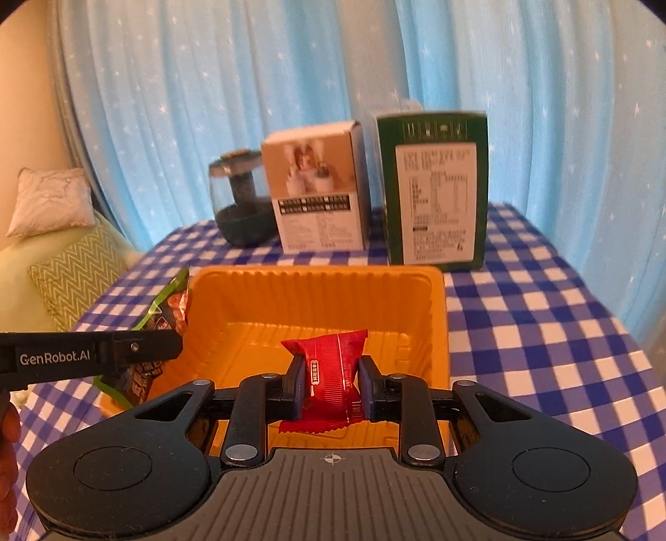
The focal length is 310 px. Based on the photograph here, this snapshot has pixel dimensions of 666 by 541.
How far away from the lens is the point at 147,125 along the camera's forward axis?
2.804 ft

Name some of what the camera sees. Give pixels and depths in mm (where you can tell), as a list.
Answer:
- green packet (172, 303)
- dark glass humidifier (239, 199)
- white product box (318, 192): 434 mm
- red snack packet (330, 370): 132 mm
- orange plastic tray (433, 316): 234 mm
- green carton (435, 192): 330 mm

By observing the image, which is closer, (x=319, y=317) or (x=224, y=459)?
(x=224, y=459)

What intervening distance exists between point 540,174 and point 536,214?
0.322 ft

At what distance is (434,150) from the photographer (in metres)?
0.303

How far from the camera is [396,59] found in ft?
1.509

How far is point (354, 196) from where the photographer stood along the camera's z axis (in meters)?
0.427

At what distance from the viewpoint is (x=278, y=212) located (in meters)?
0.467

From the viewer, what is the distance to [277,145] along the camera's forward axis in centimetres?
40.6

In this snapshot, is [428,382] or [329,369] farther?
[428,382]

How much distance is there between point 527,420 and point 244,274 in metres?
0.311

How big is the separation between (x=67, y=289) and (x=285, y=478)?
4.165 ft

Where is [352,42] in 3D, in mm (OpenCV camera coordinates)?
(39, -461, 450)

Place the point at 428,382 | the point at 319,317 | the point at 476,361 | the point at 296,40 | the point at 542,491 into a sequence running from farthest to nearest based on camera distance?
the point at 296,40
the point at 319,317
the point at 476,361
the point at 428,382
the point at 542,491

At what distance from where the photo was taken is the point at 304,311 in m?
0.330

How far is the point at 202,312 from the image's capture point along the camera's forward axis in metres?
0.331

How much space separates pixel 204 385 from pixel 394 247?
0.323 m

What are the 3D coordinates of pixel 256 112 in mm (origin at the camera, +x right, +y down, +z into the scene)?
(-191, -444, 682)
